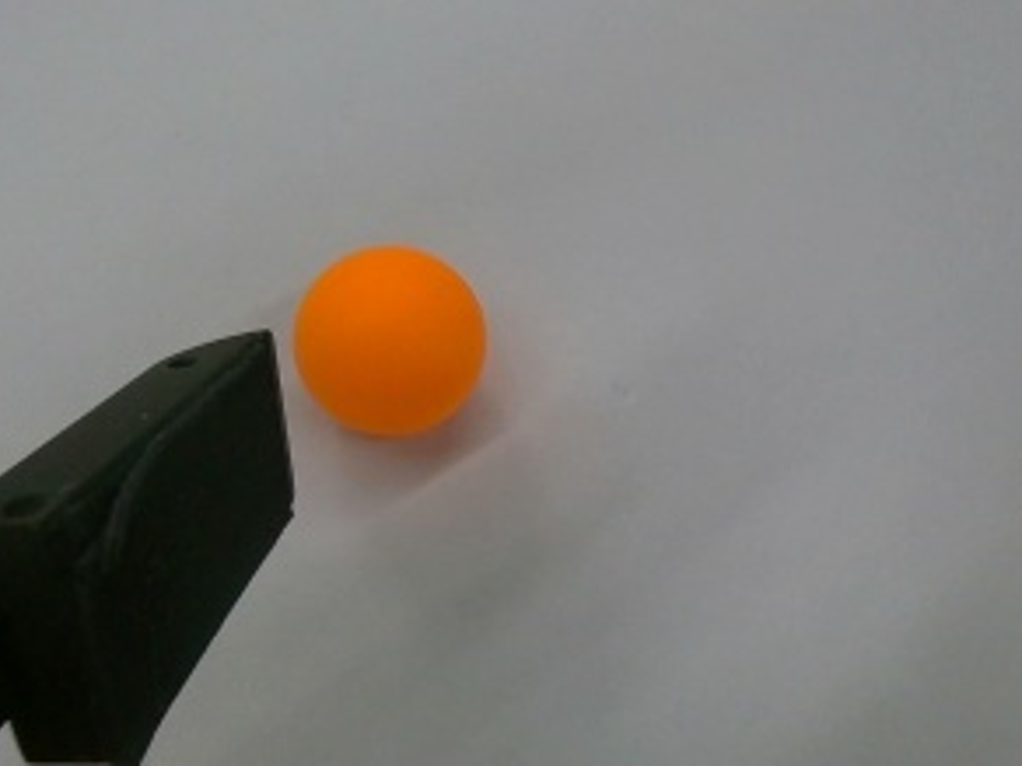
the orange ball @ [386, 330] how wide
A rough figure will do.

About 0.04 m.

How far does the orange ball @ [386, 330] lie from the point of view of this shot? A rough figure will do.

About 0.15 m.

